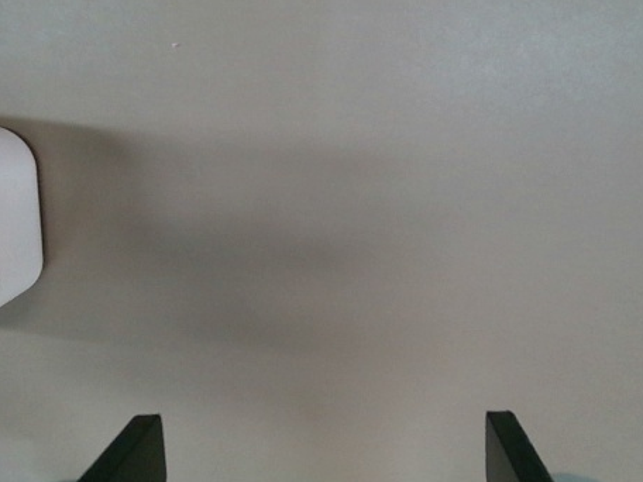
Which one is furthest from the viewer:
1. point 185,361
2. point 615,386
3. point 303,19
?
point 185,361

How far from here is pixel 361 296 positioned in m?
0.619

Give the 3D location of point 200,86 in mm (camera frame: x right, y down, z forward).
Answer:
(-128, -165, 587)

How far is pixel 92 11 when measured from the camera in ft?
1.922

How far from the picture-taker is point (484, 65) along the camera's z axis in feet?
1.734

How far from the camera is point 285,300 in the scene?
637mm

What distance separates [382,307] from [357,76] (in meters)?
0.255

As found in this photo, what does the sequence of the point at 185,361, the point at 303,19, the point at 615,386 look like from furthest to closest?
the point at 185,361 → the point at 615,386 → the point at 303,19

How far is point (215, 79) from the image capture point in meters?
0.582

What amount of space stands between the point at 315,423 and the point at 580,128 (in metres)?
0.454

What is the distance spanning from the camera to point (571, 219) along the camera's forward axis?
55.3 centimetres

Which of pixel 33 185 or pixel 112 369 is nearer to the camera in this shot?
pixel 33 185

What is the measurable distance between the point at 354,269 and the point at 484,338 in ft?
0.544

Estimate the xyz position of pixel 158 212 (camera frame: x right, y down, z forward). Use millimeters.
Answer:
(-184, -33, 635)

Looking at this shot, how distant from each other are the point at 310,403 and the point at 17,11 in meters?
0.548

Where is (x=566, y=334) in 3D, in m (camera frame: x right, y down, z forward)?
(0.271, 0.104, 0.588)

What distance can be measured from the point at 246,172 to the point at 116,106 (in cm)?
16.0

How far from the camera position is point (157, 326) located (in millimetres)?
677

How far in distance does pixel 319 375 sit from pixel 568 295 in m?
0.300

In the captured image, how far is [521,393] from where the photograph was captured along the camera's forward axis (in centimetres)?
61.7

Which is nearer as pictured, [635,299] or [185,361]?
[635,299]

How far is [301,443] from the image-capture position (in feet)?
2.254

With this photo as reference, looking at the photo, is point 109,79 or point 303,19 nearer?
point 303,19
